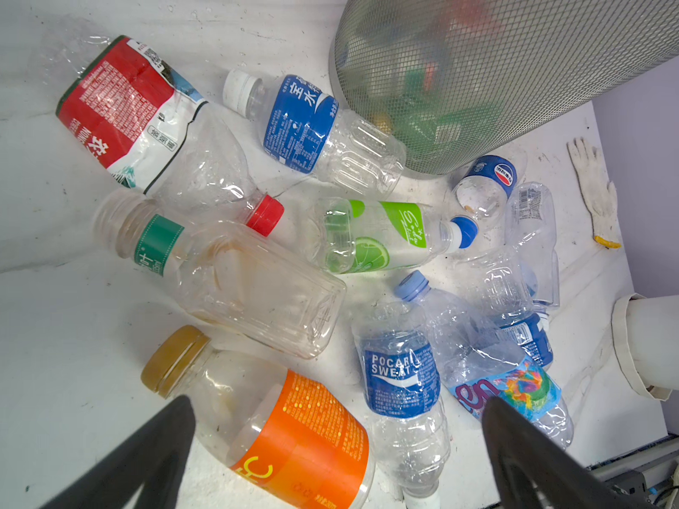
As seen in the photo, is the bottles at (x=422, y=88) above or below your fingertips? above
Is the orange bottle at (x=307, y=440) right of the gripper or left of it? left
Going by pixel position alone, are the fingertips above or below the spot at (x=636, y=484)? above
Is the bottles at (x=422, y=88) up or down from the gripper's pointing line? up
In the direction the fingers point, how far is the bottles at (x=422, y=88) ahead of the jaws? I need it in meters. 0.212 meters
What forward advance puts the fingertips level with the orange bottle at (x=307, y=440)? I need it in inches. 2.0 inches
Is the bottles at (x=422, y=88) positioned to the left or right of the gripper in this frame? right
